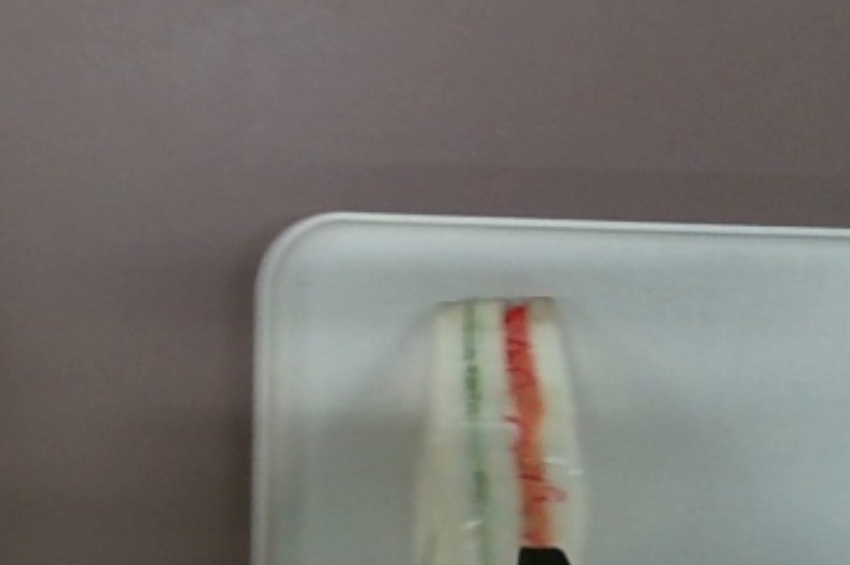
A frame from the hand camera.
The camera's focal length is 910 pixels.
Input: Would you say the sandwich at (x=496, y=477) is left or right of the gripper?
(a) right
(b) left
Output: (a) right
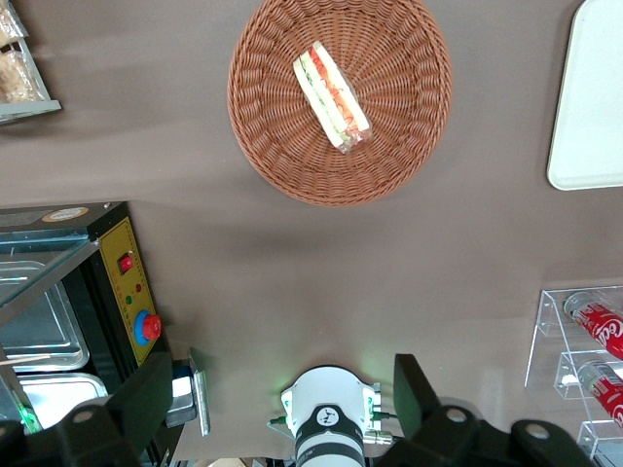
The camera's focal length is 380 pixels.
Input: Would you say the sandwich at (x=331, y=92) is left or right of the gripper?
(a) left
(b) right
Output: (b) right
